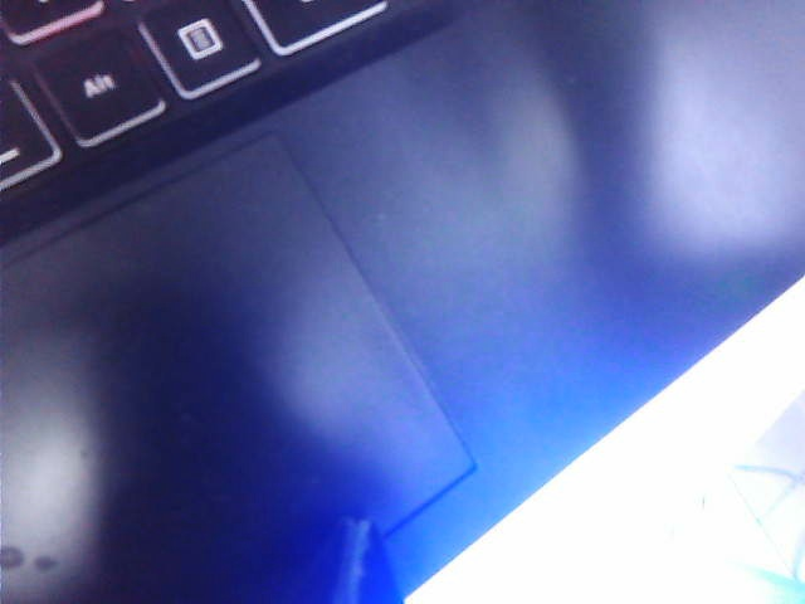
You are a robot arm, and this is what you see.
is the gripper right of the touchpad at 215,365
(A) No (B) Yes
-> B
